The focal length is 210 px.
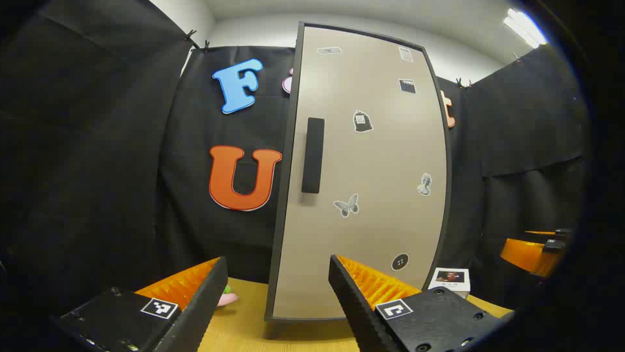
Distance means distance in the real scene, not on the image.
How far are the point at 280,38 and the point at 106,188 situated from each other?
5.327ft

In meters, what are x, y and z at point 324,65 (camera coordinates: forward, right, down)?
(0.393, 0.034, -0.270)

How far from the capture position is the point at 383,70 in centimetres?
41.1

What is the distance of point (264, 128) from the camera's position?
2.693 feet

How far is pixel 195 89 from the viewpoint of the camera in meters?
0.794

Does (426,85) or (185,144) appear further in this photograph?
(185,144)

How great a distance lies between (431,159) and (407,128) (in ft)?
0.301

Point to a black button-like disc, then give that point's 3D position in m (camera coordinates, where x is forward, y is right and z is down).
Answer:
[400, 262], at (0.374, 0.190, 0.203)

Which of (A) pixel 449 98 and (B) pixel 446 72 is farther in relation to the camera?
(B) pixel 446 72

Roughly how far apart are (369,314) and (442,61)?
6.483 ft

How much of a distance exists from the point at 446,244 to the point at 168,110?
1.558 meters

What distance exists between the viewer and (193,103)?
0.784m

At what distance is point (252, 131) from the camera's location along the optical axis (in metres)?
0.812

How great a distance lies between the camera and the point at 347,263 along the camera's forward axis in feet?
0.455

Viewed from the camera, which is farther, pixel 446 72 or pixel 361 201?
pixel 446 72

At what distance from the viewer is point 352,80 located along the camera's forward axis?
39.6cm

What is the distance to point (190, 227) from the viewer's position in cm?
72.0

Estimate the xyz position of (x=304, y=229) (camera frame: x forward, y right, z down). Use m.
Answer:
(0.351, -0.012, 0.107)
